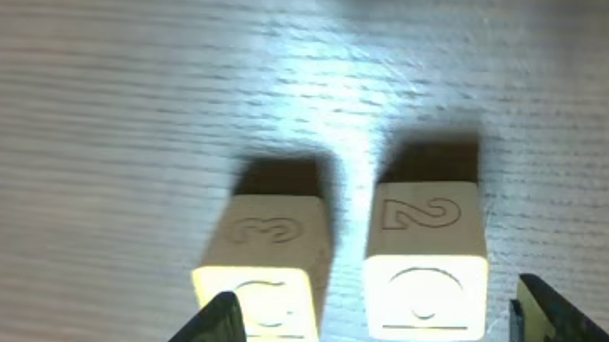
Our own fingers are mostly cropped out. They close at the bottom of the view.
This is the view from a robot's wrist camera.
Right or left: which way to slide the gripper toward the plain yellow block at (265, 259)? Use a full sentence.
Measured against the claw, the plain yellow block at (265, 259) lies left.
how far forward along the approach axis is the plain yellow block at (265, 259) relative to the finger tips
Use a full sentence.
For the fingertips to be even with the plain yellow block at (265, 259), the arm must advance 1.6 in.
